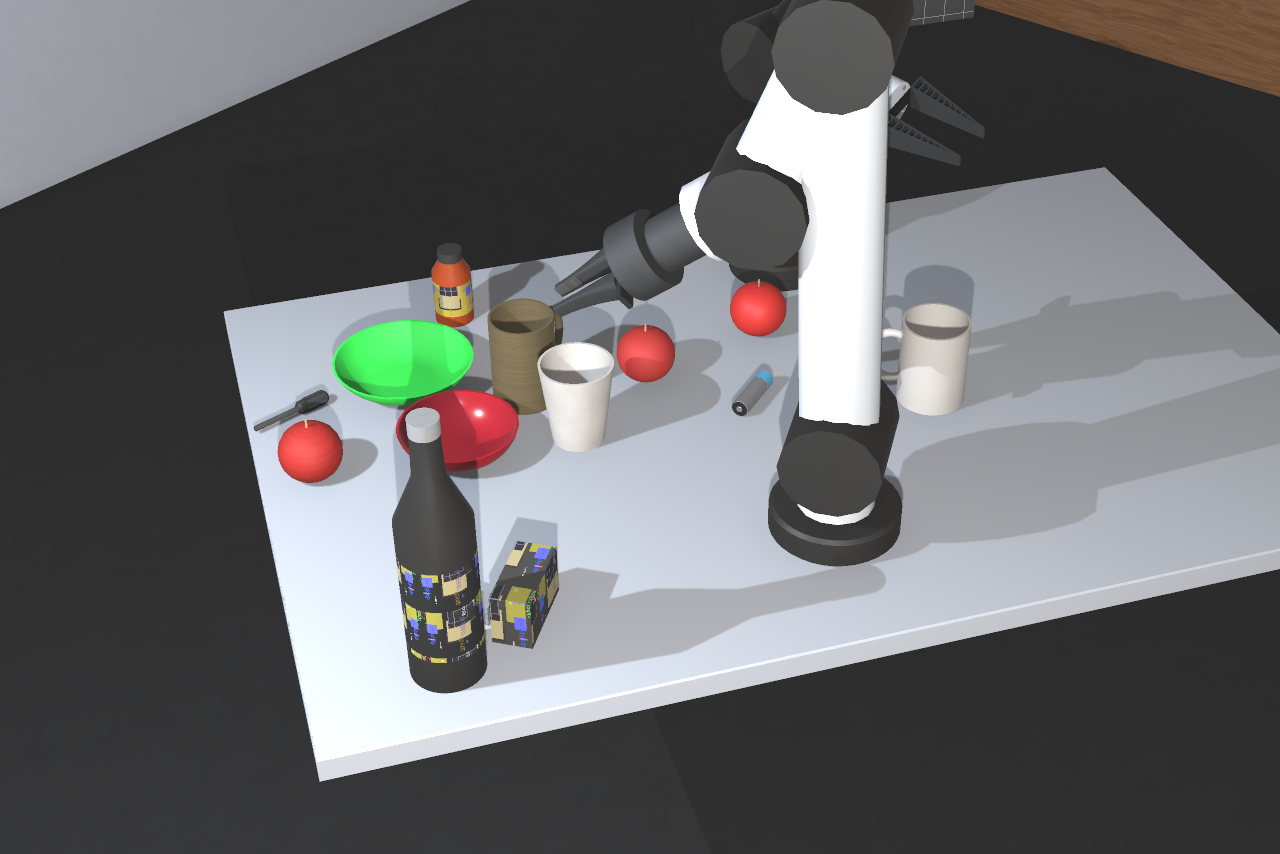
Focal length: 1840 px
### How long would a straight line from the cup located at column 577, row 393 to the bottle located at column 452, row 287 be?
Approx. 0.32 m

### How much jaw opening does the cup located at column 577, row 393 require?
Approx. 0.07 m

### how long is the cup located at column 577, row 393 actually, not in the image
Approx. 0.12 m

